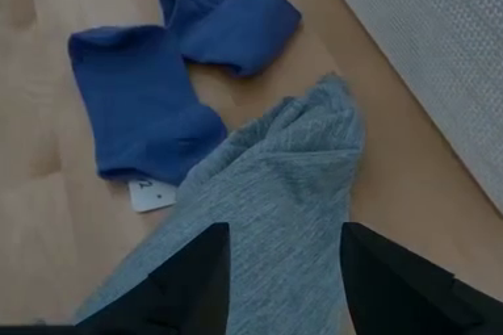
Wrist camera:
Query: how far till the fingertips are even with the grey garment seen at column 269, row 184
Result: The grey garment seen at column 269, row 184: 113 mm.
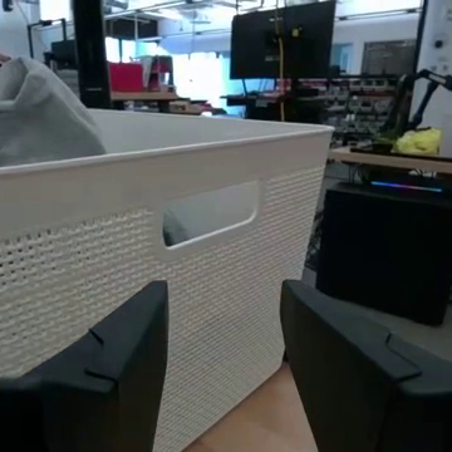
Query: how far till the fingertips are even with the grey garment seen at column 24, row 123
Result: The grey garment seen at column 24, row 123: 185 mm.
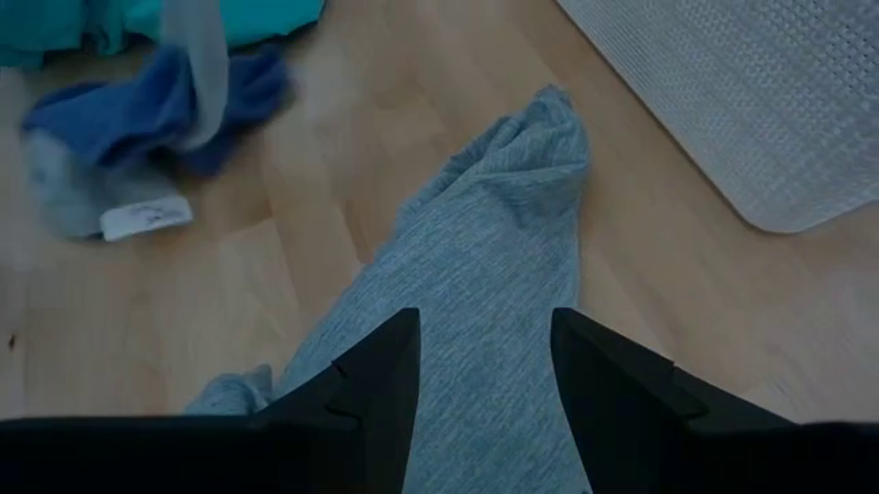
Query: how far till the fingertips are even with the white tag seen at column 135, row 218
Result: The white tag seen at column 135, row 218: 189 mm.
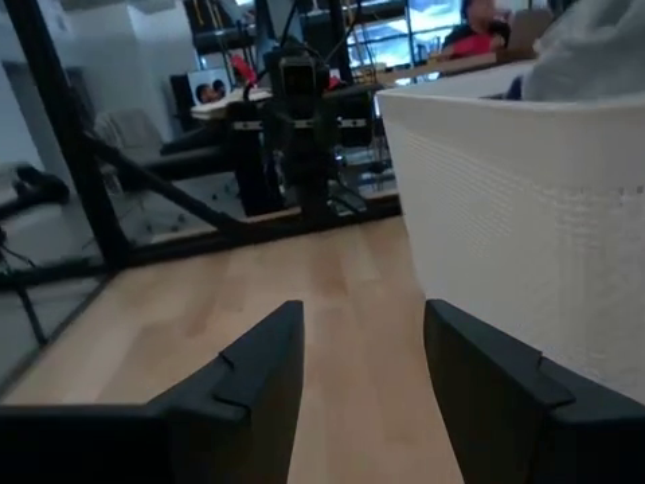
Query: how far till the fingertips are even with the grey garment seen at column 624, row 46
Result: The grey garment seen at column 624, row 46: 164 mm.
